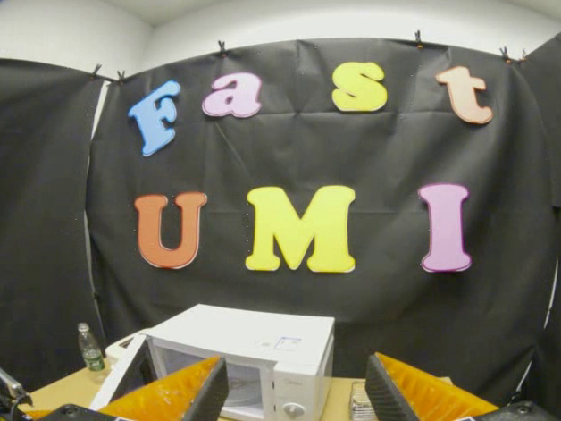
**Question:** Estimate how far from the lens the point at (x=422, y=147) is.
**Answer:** 842 millimetres

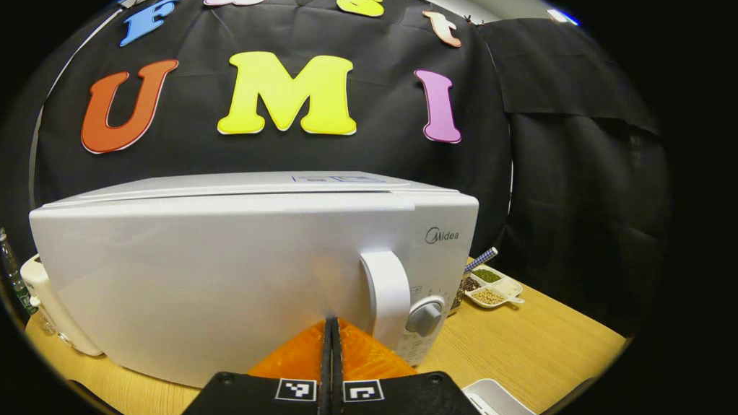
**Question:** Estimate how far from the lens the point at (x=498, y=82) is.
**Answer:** 757 millimetres

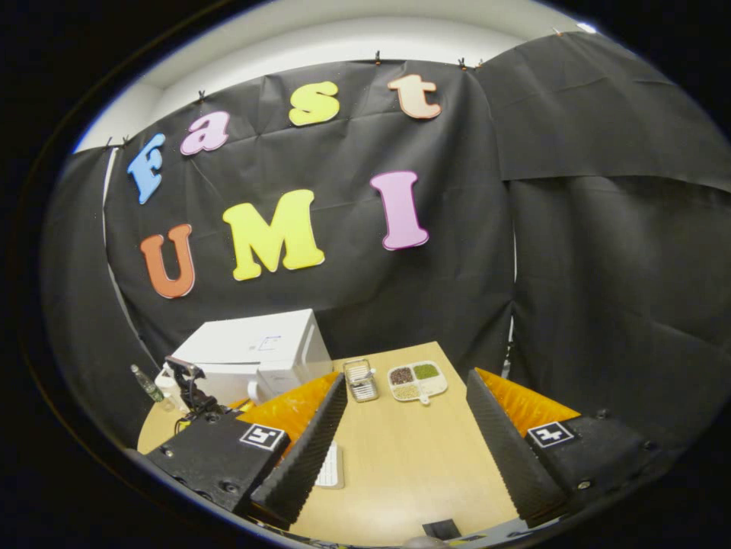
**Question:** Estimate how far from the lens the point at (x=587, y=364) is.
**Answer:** 487 millimetres

